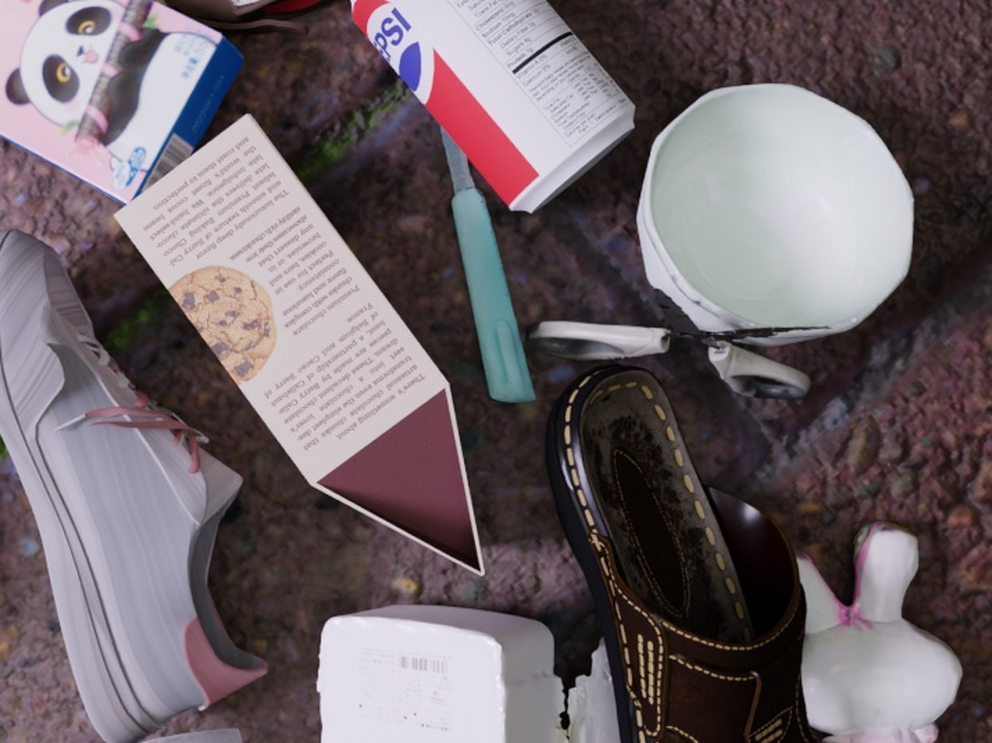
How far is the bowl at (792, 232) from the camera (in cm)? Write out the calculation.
Endpoints: (637, 215), (914, 215)
True span ≈ 12.2 cm
Span in pixels = 914 − 637 = 277 px
Focal length ≈ 1270 px
Distance = focal length × true span ÷ span in pixels = 1270 × 12.2 ÷ 277 = 55.9 cm
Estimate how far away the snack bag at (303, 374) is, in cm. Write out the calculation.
Endpoints: (181, 165), (483, 574)
True span ≈ 22.4 cm
Span in pixels = √((483 − 181)² + (574 − 165)²) = 508 px
Distance = focal length × true span ÷ span in pixels = 1270 × 22.4 ÷ 508 = 56.0 cm
